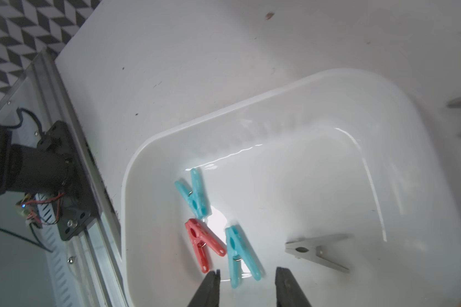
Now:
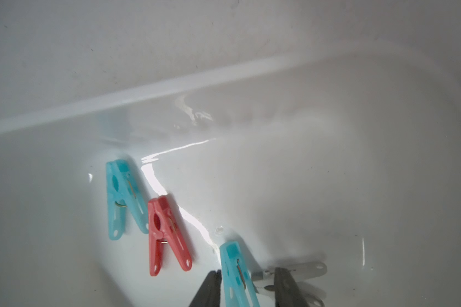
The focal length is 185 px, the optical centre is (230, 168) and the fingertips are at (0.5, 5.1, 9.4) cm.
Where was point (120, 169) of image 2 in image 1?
[192, 178]
